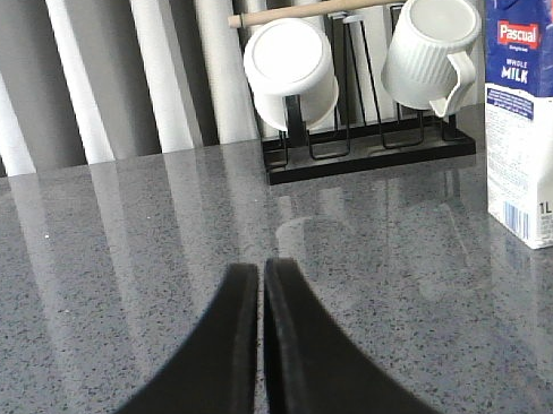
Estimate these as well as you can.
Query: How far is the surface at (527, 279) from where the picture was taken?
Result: 0.358 metres
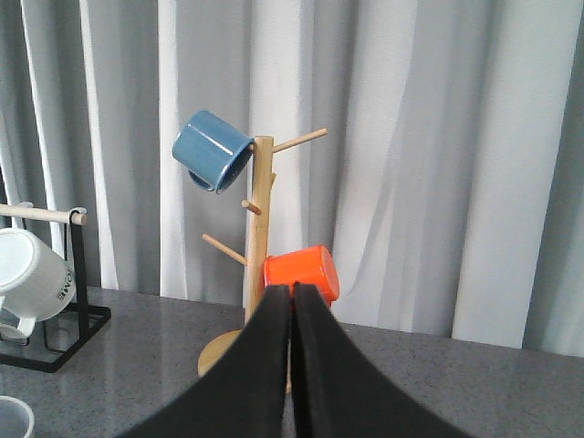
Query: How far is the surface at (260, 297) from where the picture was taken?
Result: 0.538 metres
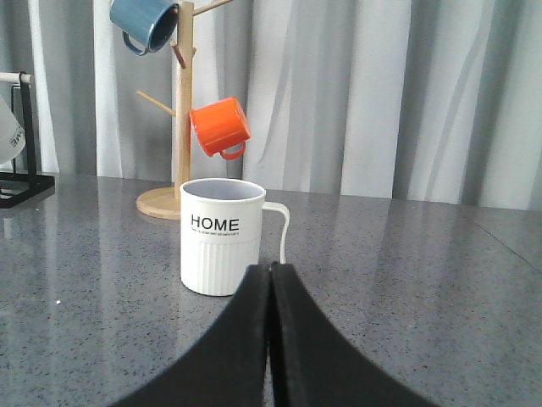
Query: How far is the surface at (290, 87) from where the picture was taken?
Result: 0.712 metres
